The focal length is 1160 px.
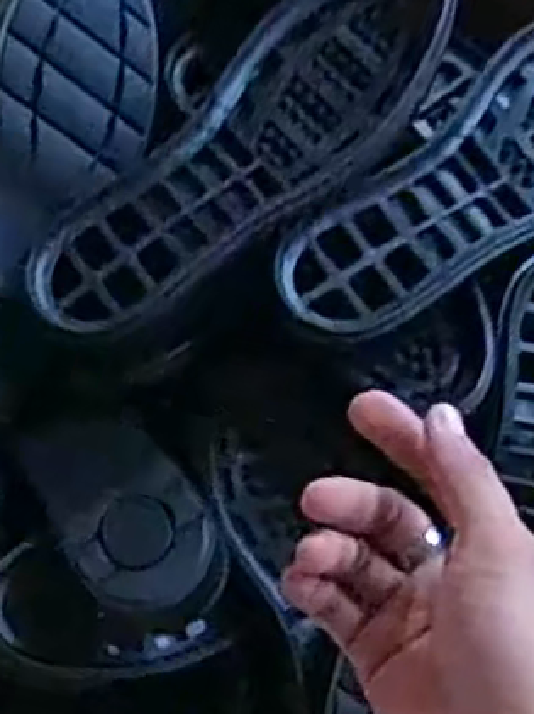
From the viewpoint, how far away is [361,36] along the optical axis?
1.926ft

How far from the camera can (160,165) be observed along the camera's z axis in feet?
1.849

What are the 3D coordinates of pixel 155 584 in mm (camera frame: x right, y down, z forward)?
(-54, 110, 550)

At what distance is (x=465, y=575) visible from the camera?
0.346 metres

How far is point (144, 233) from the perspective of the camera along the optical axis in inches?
22.17

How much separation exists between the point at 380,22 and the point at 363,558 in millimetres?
299

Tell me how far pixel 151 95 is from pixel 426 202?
153 millimetres

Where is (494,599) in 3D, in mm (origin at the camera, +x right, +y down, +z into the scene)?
(65, 71, 339)

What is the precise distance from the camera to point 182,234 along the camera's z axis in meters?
0.564

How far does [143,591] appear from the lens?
1.801 feet

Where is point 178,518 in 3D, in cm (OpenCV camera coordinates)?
(-4.3, 7.9, 56.0)

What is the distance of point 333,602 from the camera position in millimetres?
387

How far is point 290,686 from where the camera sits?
0.583 metres

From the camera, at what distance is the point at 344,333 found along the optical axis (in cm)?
55.3

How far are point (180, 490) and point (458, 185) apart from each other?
0.199 m
